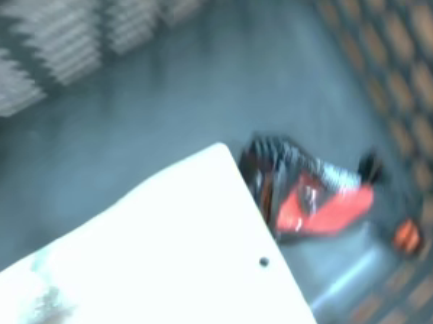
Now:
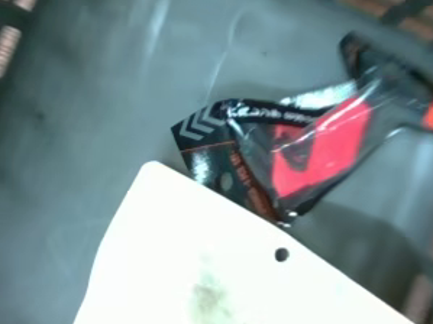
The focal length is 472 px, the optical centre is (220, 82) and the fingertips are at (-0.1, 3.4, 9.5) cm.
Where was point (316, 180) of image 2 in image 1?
[307, 226]
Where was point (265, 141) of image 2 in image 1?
[291, 180]
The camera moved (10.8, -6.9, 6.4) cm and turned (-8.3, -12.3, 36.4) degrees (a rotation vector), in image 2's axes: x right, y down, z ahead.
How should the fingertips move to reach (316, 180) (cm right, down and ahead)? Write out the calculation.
Match in image 1: (307, 226)
Lens distortion: small
Without the rotation = (307, 226) rotated by (8.3, 12.3, -36.4) degrees = (461, 51)
Disparity in x = 461 - 316 = 145 px
Pixels from centre = 461 - 220 = 241 px
Depth = (focal length * move right - pixels from centre * move ahead) / disparity = (472 * 10.8 - 241 * 6.4) / 145 = (5097.6 - 1542.4) / 145 = 3555.2 / 145 = 24.5 cm
Right of the camera = (x - centre x) * depth / focal length = (316 - 220) * 24.5 / 472 = 5.0 cm
Down from the camera = (y - centre y) * depth / focal length = (180 - 82) * 24.5 / 472 = 5.1 cm
Offset = (right, down, depth) - fingertips = (5.0, 5.1, 24.5) - (-0.1, 3.4, 9.5) = (5.1, 1.7, 15.0) cm
Is that point where the fingertips would close? no
